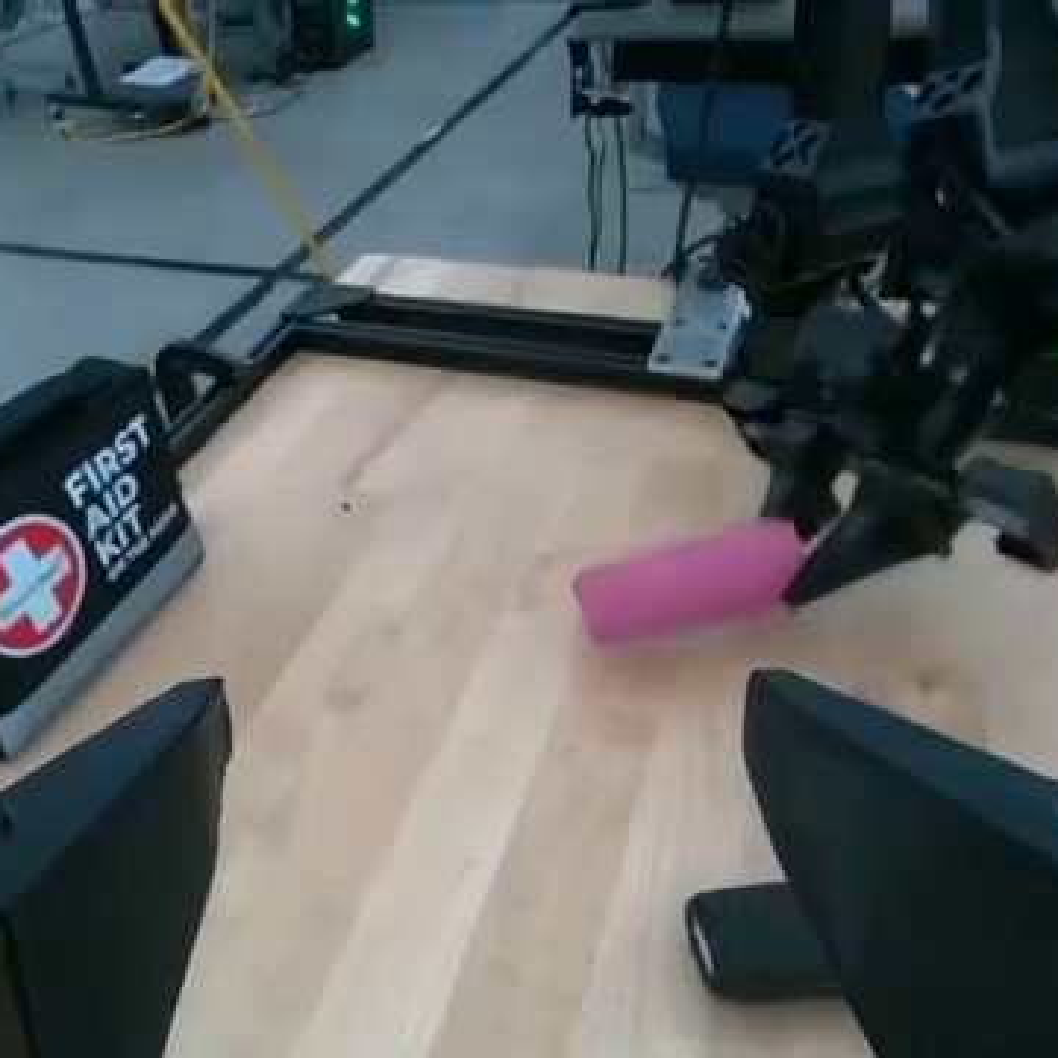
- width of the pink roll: 4.1 centimetres
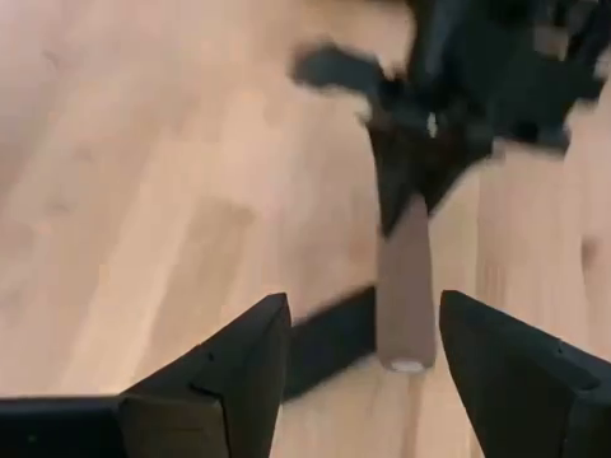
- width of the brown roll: 3.2 centimetres
